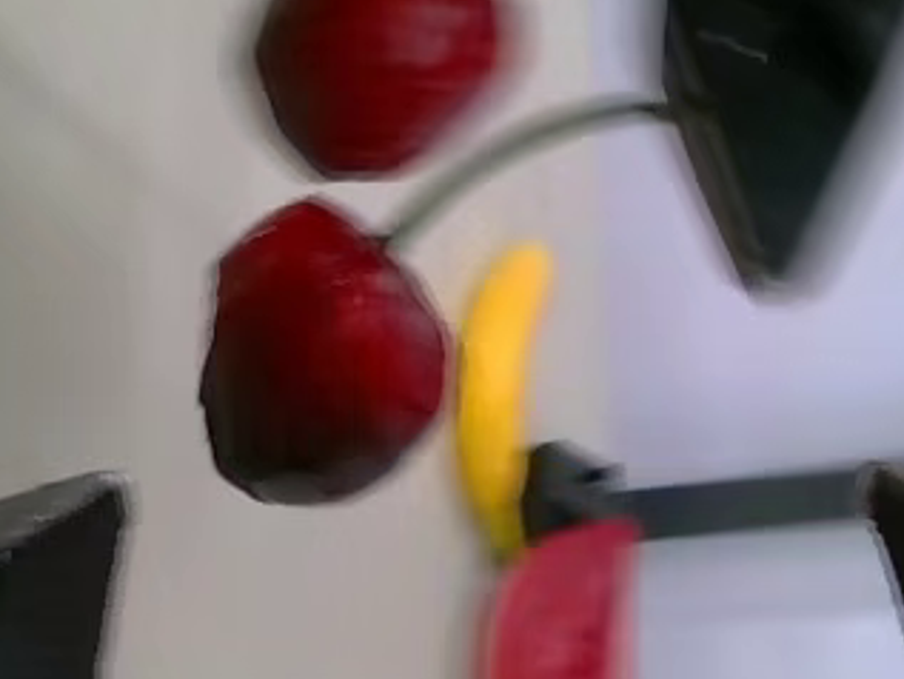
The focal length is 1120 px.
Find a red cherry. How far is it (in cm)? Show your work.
Position in the image: (326, 366)
Endpoints: (215, 454), (403, 267)
Apparent size = sqrt((403 - 215)^2 + (454 - 267)^2) = 265 px
Physical size: about 2.5 cm
Depth = focal length * physical size / apparent size = 1120 * 2.5 / 265 = 10.6 cm
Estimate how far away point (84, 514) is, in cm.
9.7
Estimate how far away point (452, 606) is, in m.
0.486
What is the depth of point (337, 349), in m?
0.099
